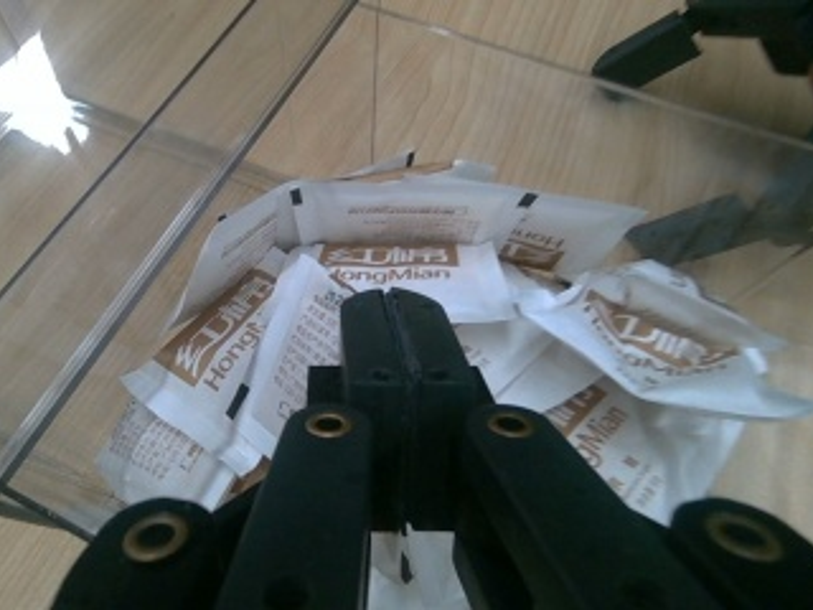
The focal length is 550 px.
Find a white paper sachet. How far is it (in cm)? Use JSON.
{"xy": [679, 349], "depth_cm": 14.0}
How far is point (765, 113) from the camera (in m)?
0.257
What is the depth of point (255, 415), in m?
0.141
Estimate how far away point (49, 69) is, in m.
0.293
